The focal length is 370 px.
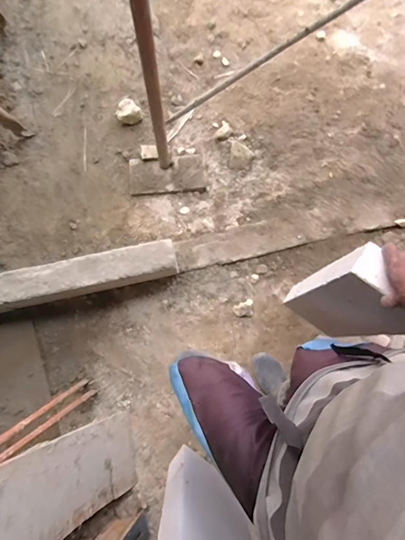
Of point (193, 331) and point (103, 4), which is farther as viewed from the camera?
point (103, 4)

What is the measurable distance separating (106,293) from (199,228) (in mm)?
442

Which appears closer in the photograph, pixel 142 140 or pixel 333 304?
pixel 333 304

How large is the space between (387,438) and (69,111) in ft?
5.395

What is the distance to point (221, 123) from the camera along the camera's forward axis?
154.1cm

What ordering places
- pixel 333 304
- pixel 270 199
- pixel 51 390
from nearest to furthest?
pixel 333 304
pixel 51 390
pixel 270 199

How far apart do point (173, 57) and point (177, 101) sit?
0.211m

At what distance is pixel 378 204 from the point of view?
1.437 metres

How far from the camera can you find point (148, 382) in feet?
4.532

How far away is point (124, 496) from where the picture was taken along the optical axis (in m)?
1.306

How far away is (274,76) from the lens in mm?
1587

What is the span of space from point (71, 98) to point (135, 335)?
1.018 metres

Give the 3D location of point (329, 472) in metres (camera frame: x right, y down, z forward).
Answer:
(0.107, 0.171, 0.310)

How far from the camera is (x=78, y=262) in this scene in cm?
117.6

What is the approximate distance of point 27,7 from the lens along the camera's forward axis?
161.3cm

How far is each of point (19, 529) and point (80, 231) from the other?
978 mm

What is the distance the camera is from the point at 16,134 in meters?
1.490

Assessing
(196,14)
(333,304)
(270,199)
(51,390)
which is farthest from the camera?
(196,14)

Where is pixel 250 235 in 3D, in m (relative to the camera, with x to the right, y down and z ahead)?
(0.185, -0.132, 1.416)

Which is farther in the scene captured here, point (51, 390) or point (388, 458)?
point (51, 390)

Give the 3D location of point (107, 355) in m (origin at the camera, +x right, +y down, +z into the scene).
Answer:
(-0.359, 0.322, 1.400)

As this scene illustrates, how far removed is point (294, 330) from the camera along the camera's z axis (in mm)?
1379

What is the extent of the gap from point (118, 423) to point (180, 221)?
78.0cm
